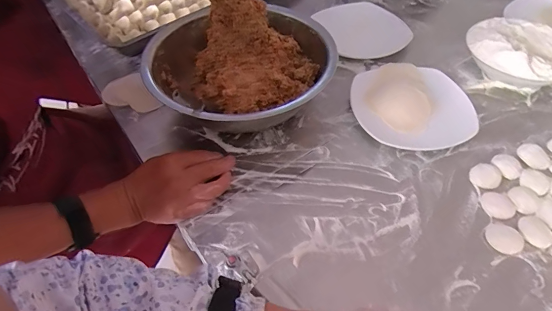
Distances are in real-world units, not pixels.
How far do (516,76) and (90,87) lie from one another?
0.957m

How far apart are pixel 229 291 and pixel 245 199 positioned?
194 millimetres

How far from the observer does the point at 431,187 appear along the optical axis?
0.479 m

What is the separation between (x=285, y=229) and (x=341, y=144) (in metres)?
0.161

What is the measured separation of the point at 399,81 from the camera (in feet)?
1.913

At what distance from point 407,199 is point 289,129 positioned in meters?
0.199

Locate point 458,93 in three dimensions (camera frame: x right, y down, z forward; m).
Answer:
(0.289, -0.098, 0.560)

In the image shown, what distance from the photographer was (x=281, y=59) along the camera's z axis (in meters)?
0.538

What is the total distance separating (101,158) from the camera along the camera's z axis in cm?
62.0

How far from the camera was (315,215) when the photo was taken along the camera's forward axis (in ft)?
1.486

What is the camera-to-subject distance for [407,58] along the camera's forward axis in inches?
26.95

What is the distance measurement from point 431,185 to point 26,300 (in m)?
0.446

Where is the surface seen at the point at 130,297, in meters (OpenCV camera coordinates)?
(-0.104, 0.102, 0.261)

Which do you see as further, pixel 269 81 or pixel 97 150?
pixel 97 150

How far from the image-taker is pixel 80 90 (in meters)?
0.955

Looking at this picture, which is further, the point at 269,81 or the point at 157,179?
the point at 269,81

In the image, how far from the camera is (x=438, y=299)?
0.385m

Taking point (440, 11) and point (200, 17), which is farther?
point (440, 11)

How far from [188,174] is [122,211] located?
0.295 ft

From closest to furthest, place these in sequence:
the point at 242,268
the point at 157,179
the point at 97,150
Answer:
the point at 242,268, the point at 157,179, the point at 97,150

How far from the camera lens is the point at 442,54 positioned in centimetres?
70.3

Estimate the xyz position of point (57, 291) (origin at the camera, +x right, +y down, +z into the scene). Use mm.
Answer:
(-144, 89, 241)

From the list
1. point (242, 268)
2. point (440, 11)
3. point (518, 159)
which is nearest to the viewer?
point (242, 268)
